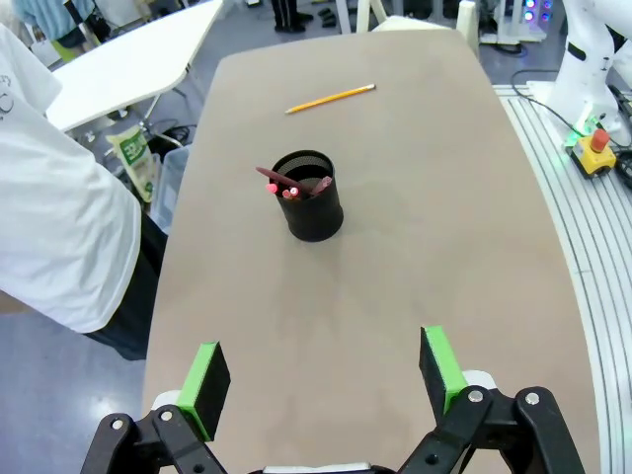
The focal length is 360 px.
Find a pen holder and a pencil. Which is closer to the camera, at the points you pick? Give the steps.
Pen holder: at (315, 203), depth ≈ 42.9 cm
Pencil: at (332, 97), depth ≈ 64.5 cm
Comparison: 42.9 < 64.5
Closer: pen holder
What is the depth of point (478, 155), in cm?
52.9
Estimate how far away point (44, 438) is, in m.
1.343
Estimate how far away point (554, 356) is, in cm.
36.4
